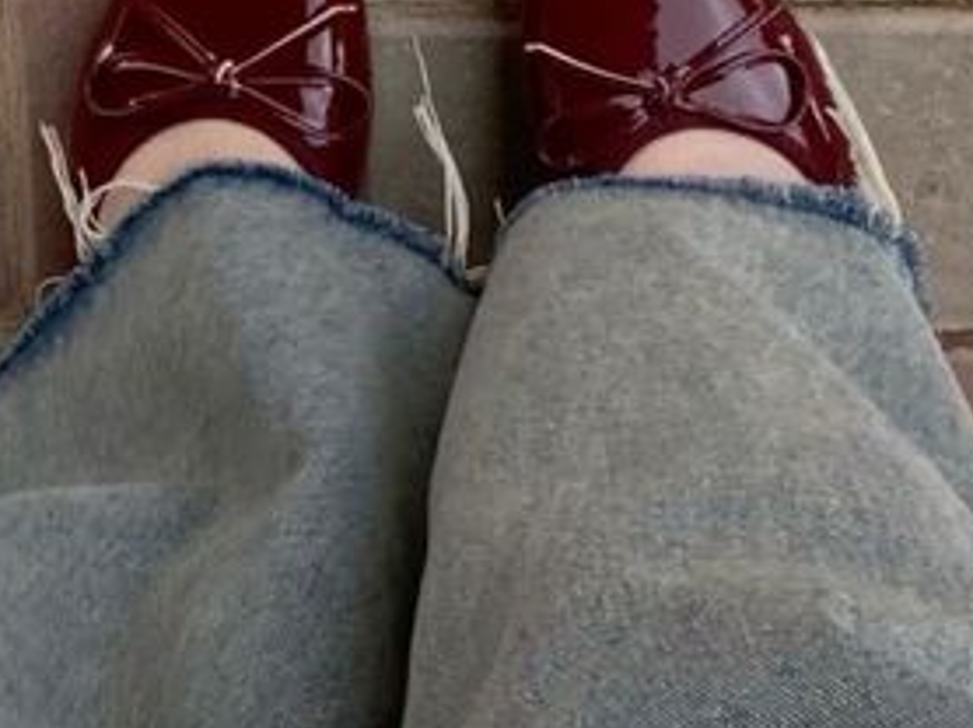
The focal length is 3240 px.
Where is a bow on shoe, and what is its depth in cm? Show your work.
Location: (201, 68)
Opposite edges: (92, 71), (348, 71)
Size in the image = 348 - 92 = 256 px
Physical size ≈ 7.2 cm
Distance = focal length × physical size / size in the image = 3240 × 7.2 / 256 = 91.1 cm
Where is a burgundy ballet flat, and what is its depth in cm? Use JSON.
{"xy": [670, 40], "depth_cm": 89.9}
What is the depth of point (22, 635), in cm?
75.3
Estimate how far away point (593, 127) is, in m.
0.903
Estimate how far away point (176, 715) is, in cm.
74.6
